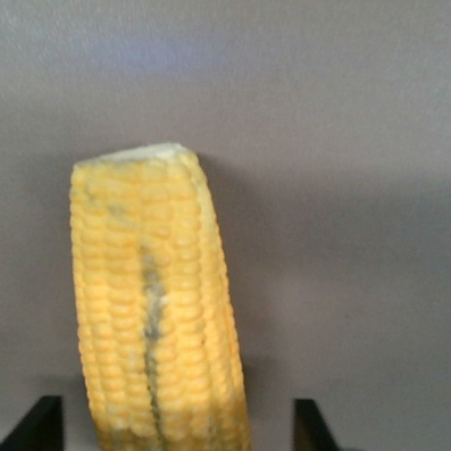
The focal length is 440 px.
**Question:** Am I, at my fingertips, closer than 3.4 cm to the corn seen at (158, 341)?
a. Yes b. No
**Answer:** b. No

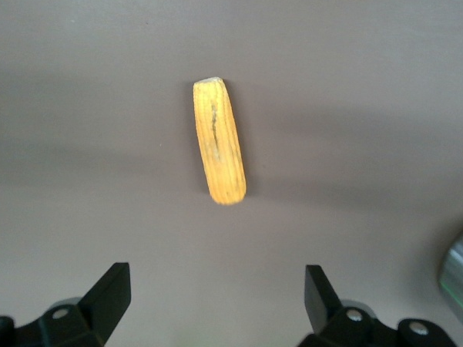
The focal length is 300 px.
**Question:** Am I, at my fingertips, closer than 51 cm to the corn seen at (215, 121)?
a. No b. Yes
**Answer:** b. Yes

